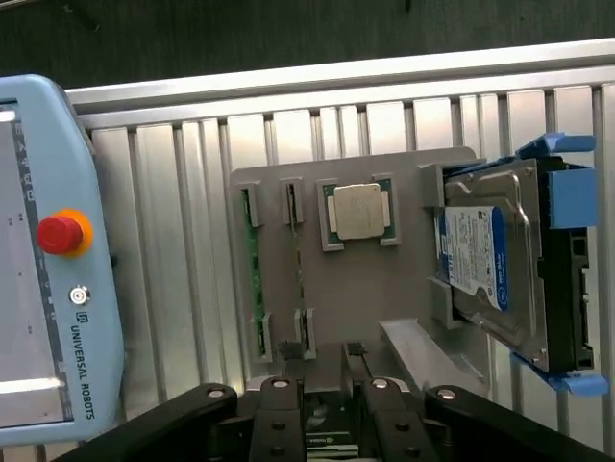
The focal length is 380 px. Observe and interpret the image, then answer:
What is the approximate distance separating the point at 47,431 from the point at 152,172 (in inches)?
9.14

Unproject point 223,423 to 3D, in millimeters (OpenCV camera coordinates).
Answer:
(-21, 47, 94)

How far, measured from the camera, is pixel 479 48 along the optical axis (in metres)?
1.155

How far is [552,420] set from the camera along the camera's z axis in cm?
33.7

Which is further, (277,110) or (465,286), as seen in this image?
(277,110)

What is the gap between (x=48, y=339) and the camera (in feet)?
1.006

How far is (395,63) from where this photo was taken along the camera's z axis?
32.0cm

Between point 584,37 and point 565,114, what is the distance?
3.810 feet

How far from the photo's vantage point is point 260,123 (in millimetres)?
324

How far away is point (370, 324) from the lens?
1.069 ft

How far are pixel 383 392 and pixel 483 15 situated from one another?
1.375 meters

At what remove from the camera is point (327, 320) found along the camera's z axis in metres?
0.325

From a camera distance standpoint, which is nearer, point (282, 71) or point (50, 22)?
point (282, 71)

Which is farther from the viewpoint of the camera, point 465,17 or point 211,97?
point 465,17

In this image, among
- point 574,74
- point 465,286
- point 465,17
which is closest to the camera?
point 465,286

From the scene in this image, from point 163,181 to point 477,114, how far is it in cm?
27.6

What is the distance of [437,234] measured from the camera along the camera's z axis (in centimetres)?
30.9

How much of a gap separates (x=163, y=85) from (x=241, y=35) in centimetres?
97.0

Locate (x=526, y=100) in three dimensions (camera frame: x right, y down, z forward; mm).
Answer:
(187, -115, 320)

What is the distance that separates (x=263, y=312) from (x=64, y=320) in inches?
6.26

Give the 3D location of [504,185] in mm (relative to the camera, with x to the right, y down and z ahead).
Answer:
(103, -26, 196)

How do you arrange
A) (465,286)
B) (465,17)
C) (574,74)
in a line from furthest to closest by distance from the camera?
(465,17)
(574,74)
(465,286)

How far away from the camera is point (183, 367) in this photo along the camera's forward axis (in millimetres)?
339
